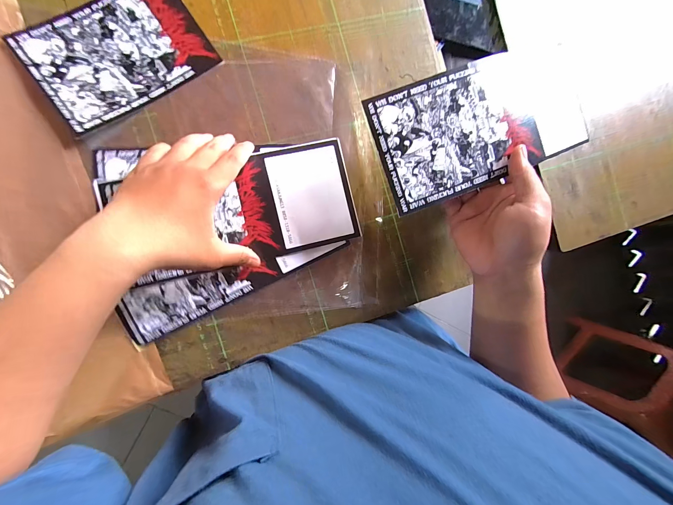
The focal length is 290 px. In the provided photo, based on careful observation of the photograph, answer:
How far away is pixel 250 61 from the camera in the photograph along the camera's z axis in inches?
11.26

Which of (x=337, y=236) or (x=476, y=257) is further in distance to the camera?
(x=337, y=236)

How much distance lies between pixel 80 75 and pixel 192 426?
1.141 ft

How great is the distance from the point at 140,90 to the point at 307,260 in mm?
222

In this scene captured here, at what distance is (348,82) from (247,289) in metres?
0.237

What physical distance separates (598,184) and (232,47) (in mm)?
448

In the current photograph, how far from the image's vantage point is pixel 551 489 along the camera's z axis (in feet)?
0.447

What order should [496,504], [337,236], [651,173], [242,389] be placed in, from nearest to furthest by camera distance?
1. [496,504]
2. [242,389]
3. [337,236]
4. [651,173]

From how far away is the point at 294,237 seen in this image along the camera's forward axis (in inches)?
11.30

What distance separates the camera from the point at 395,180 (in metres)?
0.243

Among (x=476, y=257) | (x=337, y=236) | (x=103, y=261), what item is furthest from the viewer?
(x=337, y=236)

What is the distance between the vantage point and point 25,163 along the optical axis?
24.9 centimetres

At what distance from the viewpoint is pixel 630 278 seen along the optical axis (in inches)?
66.78

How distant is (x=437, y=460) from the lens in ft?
0.484

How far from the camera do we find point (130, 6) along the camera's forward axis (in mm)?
269

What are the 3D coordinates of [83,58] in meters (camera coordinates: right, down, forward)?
(-0.229, -0.176, 0.261)

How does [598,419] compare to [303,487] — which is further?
[598,419]

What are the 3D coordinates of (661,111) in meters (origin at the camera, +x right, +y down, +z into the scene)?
(0.424, -0.184, 0.375)

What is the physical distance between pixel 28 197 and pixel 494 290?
41.2 cm

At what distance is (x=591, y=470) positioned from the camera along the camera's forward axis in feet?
0.486

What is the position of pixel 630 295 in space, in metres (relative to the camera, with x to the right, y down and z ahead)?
(1.738, 0.251, 1.700)

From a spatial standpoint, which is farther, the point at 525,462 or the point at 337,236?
the point at 337,236

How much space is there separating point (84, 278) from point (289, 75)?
9.91 inches
